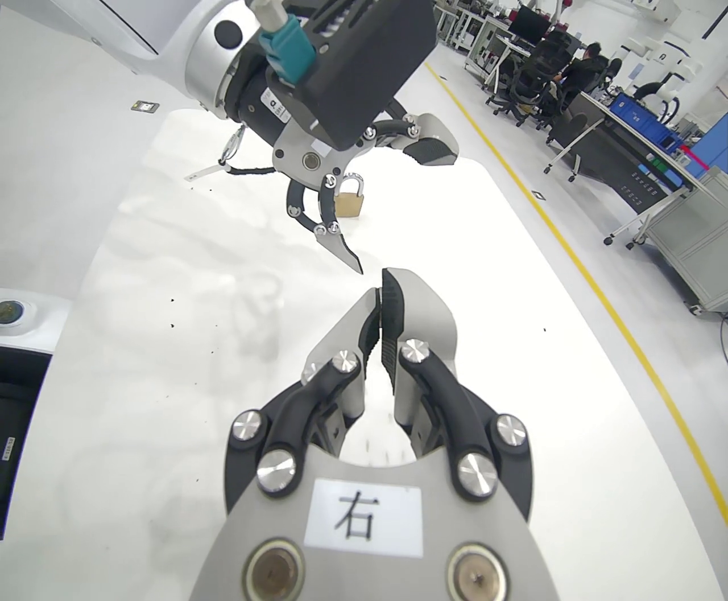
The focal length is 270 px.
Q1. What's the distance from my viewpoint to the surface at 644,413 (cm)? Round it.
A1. Around 122 cm.

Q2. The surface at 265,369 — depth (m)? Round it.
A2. About 0.23 m from the camera.

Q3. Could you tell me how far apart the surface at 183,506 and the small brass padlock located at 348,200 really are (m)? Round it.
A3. Close to 0.34 m.

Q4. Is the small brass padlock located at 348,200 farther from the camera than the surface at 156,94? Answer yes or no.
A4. No.

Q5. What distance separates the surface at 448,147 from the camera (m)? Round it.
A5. Its depth is about 0.20 m.

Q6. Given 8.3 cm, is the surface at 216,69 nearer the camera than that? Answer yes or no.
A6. No.

